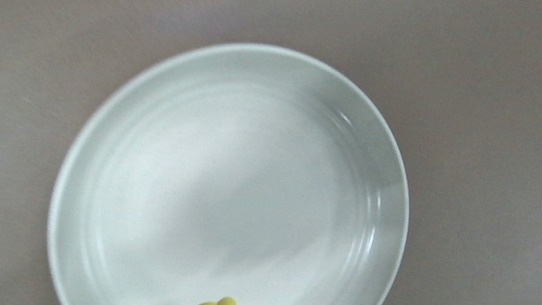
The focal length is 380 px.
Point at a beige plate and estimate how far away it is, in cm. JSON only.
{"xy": [228, 209], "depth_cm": 21.6}
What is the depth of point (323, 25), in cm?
21.5
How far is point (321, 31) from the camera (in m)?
0.215
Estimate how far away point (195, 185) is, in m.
0.208
